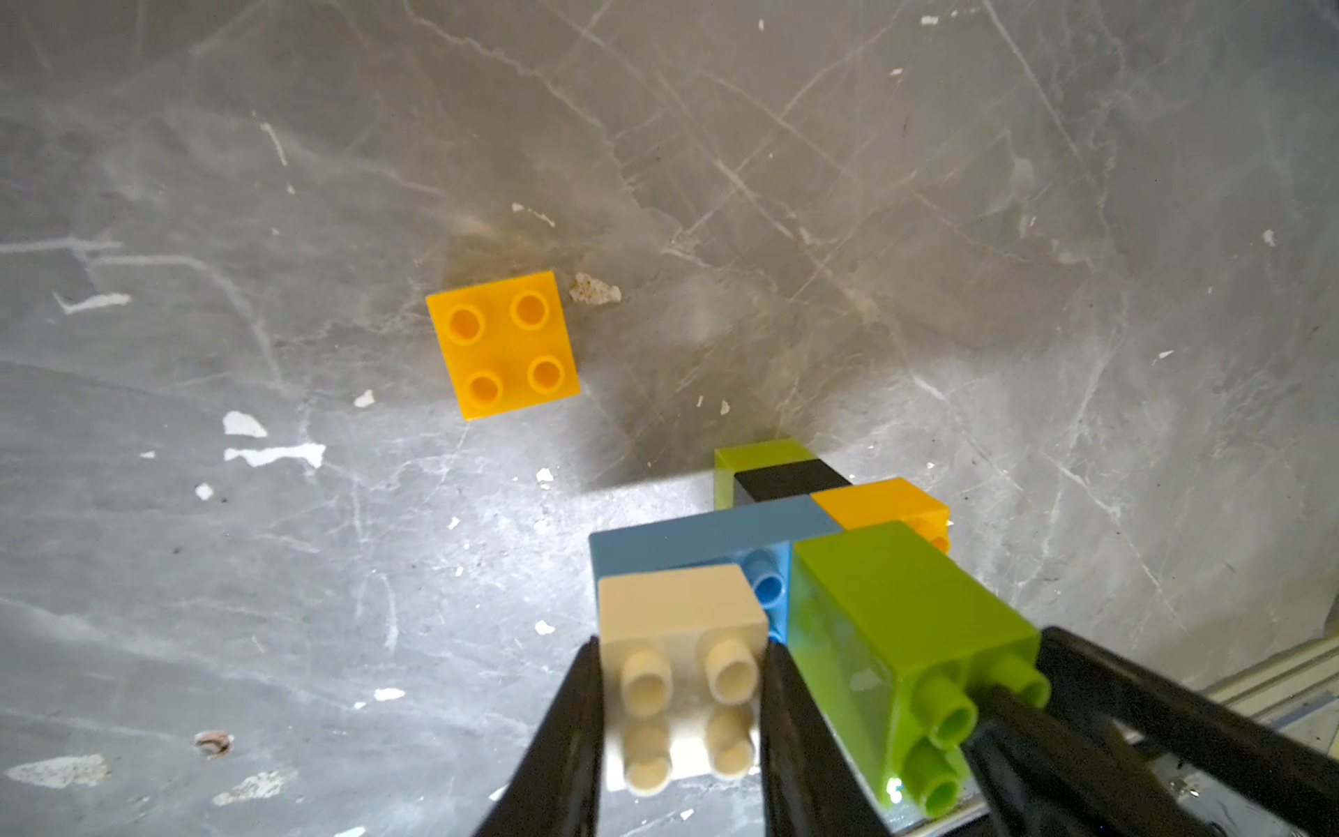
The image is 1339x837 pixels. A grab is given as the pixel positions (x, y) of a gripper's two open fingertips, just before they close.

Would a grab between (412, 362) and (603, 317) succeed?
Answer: Yes

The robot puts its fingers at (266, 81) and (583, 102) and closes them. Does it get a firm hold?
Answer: No

